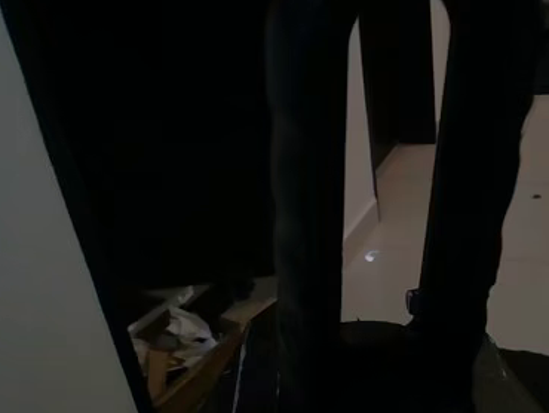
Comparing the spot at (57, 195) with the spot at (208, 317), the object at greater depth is the spot at (208, 317).
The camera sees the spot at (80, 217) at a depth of 0.854 m.
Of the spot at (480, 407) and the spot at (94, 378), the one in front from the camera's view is the spot at (480, 407).
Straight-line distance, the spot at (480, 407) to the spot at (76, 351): 0.873 m.
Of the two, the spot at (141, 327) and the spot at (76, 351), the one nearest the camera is the spot at (76, 351).
